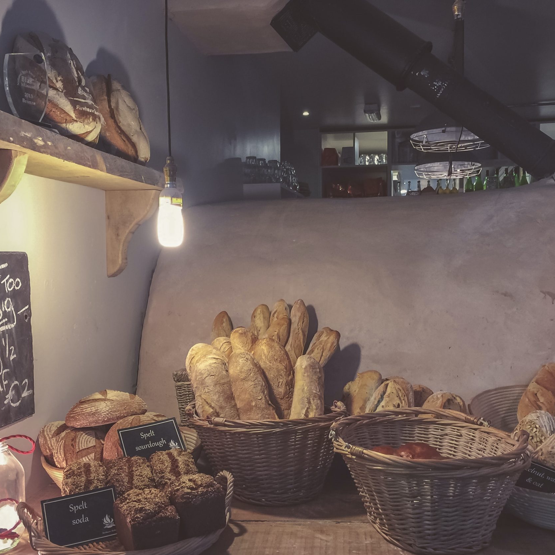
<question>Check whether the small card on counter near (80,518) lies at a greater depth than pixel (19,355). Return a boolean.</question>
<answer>false</answer>
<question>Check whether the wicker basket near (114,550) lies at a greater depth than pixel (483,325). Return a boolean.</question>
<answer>false</answer>
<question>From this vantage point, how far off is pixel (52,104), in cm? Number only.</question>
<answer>199.3</answer>
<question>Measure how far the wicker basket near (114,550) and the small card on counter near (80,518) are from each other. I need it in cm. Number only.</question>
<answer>9.5</answer>
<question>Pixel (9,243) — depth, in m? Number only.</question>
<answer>2.107</answer>
